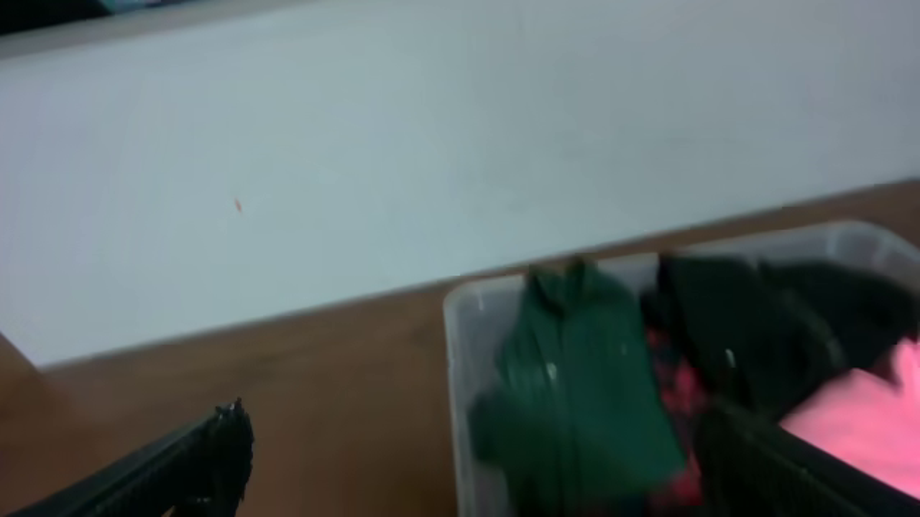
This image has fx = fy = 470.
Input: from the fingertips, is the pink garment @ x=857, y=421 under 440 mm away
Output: yes
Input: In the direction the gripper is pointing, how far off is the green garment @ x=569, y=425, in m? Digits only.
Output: 0.155
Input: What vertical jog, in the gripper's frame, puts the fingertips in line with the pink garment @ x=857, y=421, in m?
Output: down by 0.135
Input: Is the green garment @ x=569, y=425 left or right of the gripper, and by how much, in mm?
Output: right by 70
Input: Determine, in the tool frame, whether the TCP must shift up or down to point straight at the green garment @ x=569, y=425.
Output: down
